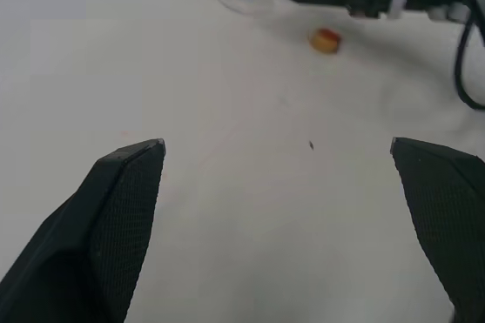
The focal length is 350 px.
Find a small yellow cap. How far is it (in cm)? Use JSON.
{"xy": [326, 40], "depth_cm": 33.8}
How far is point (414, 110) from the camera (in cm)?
31.1
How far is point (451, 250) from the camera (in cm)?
7.4
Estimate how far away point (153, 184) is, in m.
0.095
